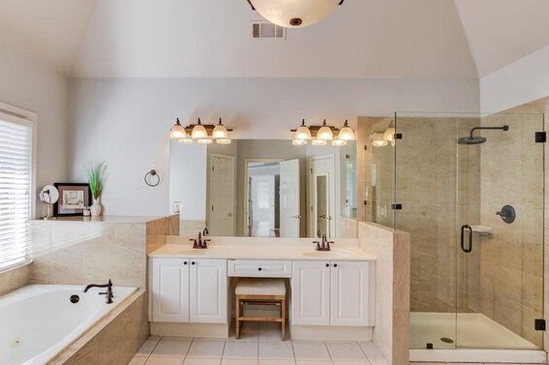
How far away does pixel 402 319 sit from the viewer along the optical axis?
262 cm

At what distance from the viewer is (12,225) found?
2821 mm

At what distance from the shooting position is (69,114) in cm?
352

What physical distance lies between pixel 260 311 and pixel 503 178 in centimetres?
287

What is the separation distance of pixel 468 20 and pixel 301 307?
10.3 ft

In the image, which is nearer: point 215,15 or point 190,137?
point 215,15

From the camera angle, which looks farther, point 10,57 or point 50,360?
point 10,57

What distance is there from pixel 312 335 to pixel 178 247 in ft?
5.36

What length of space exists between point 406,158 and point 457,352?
1.84 metres

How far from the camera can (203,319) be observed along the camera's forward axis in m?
2.99

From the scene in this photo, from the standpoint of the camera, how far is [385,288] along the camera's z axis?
275 centimetres

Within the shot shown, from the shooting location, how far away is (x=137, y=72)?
3.45 metres

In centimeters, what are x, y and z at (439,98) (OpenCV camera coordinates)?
(186, -96, 353)

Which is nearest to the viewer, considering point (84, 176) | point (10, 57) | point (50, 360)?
point (50, 360)

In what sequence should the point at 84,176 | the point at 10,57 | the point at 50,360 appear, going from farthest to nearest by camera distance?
the point at 84,176 → the point at 10,57 → the point at 50,360

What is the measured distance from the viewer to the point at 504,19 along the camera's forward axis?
2.71m

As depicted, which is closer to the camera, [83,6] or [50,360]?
[50,360]

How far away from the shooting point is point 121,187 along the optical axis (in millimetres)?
3509

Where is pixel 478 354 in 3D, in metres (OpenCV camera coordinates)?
(1.77, 1.50, 2.78)

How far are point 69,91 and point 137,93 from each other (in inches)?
30.4

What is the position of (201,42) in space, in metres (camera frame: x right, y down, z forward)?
(-0.75, -1.44, 3.16)

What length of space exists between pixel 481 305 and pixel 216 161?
3163 millimetres

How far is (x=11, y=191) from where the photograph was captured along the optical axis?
2.81 m
